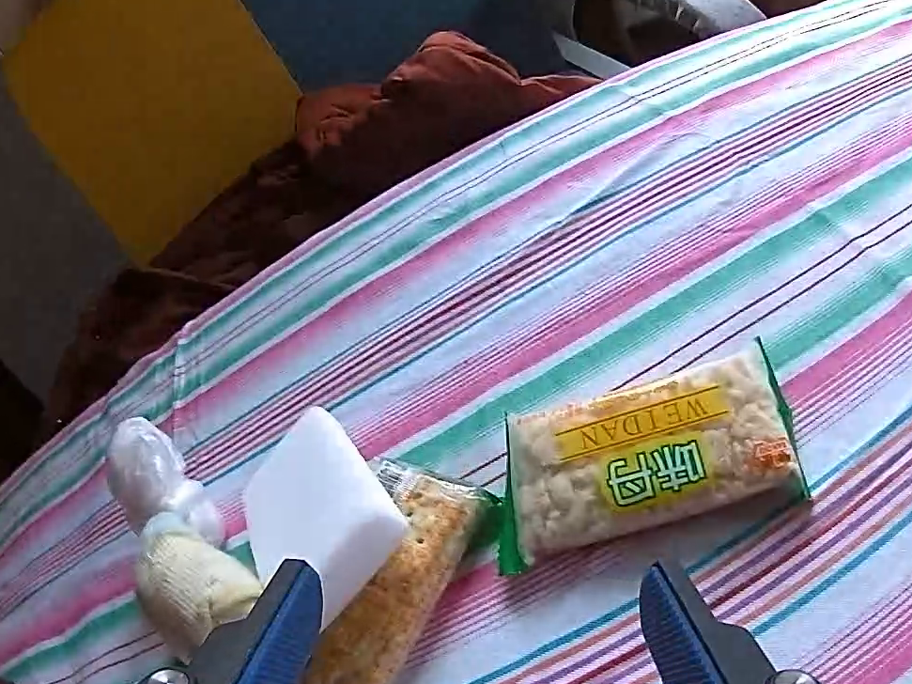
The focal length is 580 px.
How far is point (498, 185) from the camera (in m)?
0.32
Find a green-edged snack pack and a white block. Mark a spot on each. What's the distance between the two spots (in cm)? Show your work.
Green-edged snack pack: at (682, 444), depth: about 17.8 cm
White block: at (312, 500), depth: about 20.0 cm
Difference across the image: about 12.7 cm
Depth difference = 20.0 - 17.8 = 2.2 cm
Distance = sqrt(difference across the image^2 + depth difference^2) = sqrt(12.7^2 + 2.2^2) = 12.9 cm
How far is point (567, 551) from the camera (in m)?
0.20
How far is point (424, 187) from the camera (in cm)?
35.1
